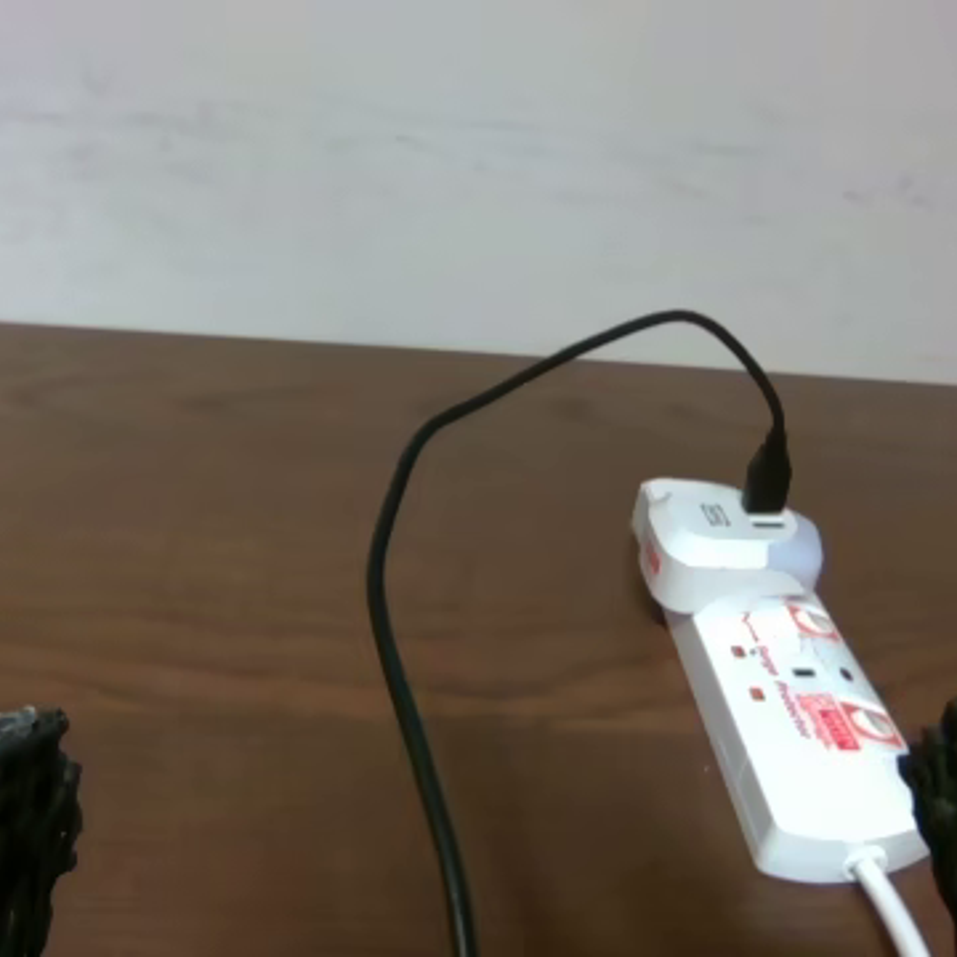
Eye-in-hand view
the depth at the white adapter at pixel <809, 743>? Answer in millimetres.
300 mm.

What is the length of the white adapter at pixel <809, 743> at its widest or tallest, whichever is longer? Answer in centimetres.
16.3 cm.

